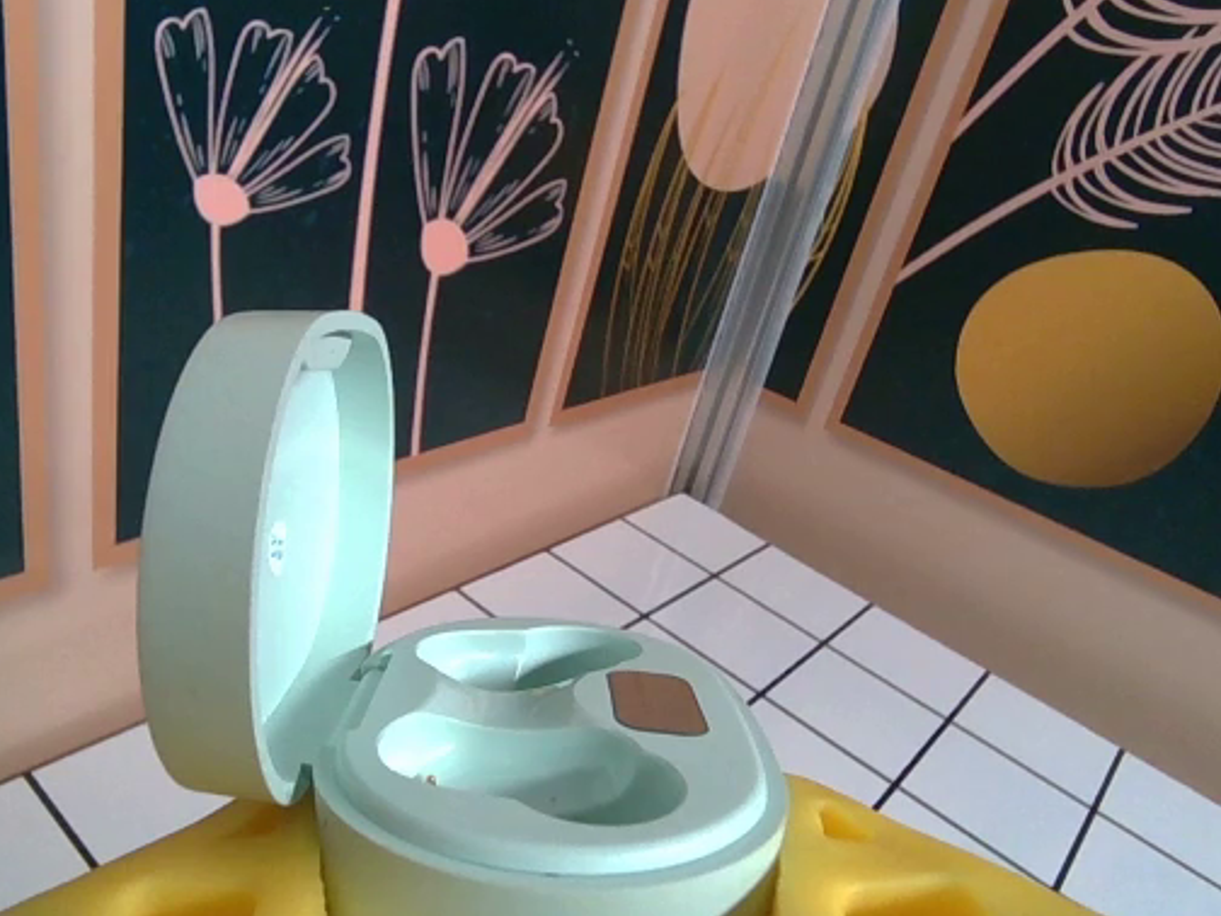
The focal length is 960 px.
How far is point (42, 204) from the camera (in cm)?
35.9
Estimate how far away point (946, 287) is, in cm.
75.3
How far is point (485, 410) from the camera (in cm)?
63.9
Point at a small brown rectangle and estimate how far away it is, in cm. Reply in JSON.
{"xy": [650, 701], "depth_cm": 9.1}
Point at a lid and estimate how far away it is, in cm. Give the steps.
Pixel: (284, 386)
Edge pixels: (241, 797), (285, 314)
Size in the image = sqrt((285 - 241)^2 + (797 - 314)^2) = 485 px
Physical size ≈ 3.7 cm
Depth = focal length * physical size / size in the image = 960 * 3.7 / 485 = 7.3 cm
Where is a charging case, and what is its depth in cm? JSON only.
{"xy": [563, 897], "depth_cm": 6.4}
